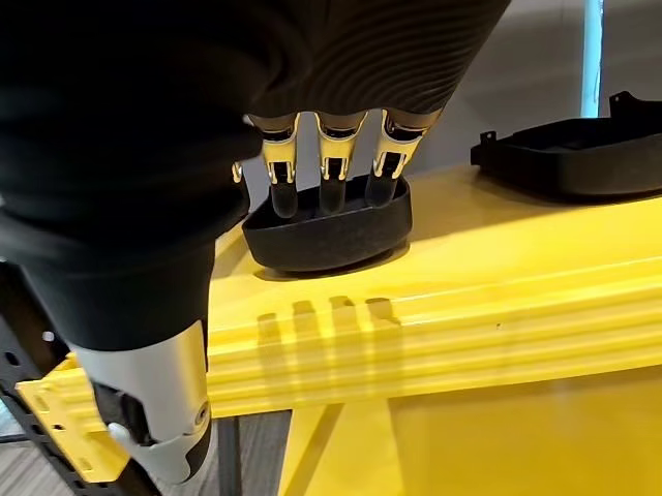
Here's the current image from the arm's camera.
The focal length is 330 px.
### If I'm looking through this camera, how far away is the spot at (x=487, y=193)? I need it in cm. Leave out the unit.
41

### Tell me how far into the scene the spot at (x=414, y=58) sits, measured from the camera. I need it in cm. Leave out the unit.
7

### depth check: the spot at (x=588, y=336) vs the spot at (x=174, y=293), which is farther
spot at (x=588, y=336)

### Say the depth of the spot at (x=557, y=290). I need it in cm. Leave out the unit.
17

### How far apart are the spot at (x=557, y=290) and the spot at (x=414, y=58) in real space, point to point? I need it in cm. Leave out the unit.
16

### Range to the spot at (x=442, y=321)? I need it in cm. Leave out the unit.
18

